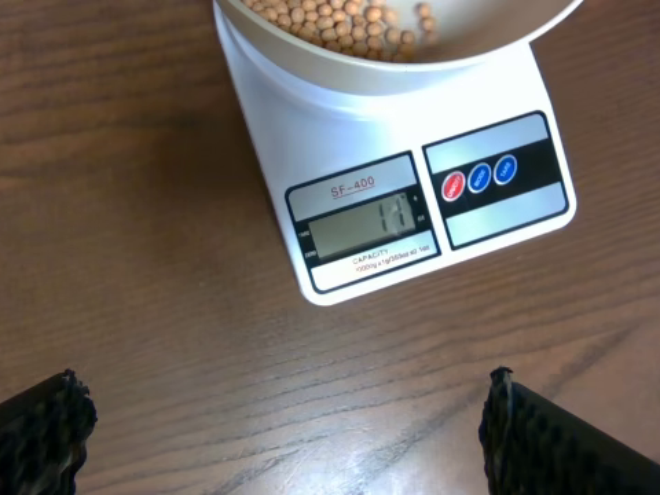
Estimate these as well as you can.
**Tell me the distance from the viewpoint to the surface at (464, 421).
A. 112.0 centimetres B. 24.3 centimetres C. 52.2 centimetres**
B

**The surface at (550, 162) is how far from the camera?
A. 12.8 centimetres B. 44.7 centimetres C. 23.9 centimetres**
C

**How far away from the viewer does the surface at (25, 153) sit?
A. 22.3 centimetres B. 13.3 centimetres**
A

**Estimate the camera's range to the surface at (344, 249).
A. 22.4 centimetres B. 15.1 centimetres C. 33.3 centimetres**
A

